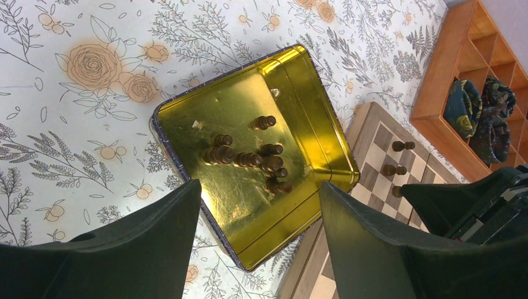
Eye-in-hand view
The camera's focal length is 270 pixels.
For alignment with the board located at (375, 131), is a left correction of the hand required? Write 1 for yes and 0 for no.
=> 0
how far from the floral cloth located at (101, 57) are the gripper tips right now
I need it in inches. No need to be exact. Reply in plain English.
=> That's about 8 inches.
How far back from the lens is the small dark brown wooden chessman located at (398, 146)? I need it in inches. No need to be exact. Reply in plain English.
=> Maybe 15 inches.
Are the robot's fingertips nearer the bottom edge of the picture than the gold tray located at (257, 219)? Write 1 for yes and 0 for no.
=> 0.
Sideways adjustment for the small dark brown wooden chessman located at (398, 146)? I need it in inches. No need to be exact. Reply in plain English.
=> Around 7 inches to the right.
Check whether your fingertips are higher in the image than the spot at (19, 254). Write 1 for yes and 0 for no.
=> 1.
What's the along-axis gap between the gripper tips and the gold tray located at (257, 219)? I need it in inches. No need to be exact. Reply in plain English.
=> 2 inches more.
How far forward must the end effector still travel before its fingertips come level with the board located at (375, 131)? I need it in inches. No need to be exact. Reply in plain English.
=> Approximately 7 inches.
